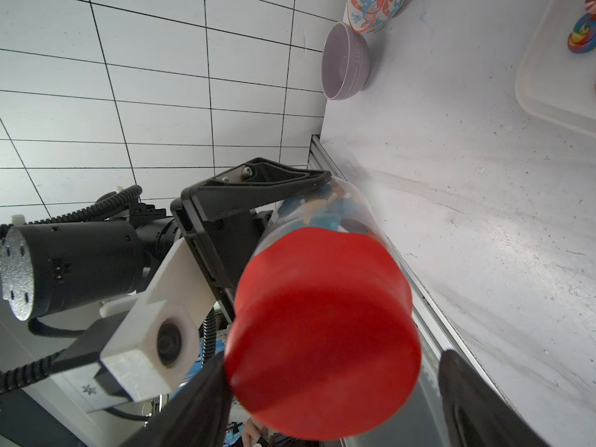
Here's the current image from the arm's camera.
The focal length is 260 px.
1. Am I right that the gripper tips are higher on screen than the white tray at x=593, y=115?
No.
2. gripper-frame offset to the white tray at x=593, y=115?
Go 20.4 cm to the right, 6.4 cm up and 15.7 cm forward.
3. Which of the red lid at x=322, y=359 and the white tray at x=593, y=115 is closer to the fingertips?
the red lid
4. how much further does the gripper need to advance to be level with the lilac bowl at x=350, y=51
Around 41.5 cm forward.
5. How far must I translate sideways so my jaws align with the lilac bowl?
Should be 1.9 cm to the right.
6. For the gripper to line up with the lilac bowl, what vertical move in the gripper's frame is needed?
Should be 12.5 cm up.
